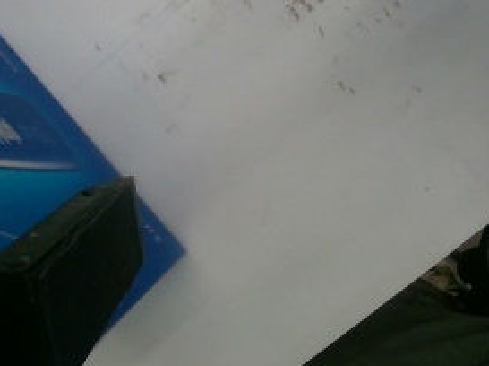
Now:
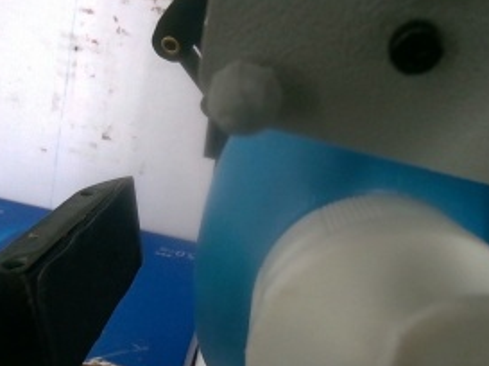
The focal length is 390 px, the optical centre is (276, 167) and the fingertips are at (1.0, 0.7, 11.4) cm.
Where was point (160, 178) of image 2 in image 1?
[180, 149]
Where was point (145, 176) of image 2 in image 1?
[170, 136]
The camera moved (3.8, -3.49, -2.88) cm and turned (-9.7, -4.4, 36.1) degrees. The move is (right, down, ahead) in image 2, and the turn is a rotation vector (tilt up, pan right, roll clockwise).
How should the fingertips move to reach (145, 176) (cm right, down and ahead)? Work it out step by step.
Match in image 1: (170, 136)
Lens distortion: small
Without the rotation = (170, 136) rotated by (9.7, 4.4, -36.1) degrees = (181, 134)
Shift in y = 134 − 176 = -42 px
Pixels from centre = 134 − 167 = -33 px
Depth = (focal length × move down − pixels from centre × move ahead) ÷ shift = (390 × (-3.49) − (-33) × (-2.88)) ÷ (-42) = (-1361.1 − 95.04) ÷ (-42) = -1456.14 ÷ (-42) = 34.7 cm
Right of the camera = (x − centre x) × depth ÷ focal length = (145 − 276) × 34.7 ÷ 390 = -11.7 cm
Down from the camera = (y − centre y) × depth ÷ focal length = (176 − 167) × 34.7 ÷ 390 = 0.8 cm
From the fingertips = (right, down, depth) − fingertips = (-11.7, 0.8, 34.7) − (1.0, 0.7, 11.4) = (-12.7, 0.1, 23.3) cm
Between the fingers? no
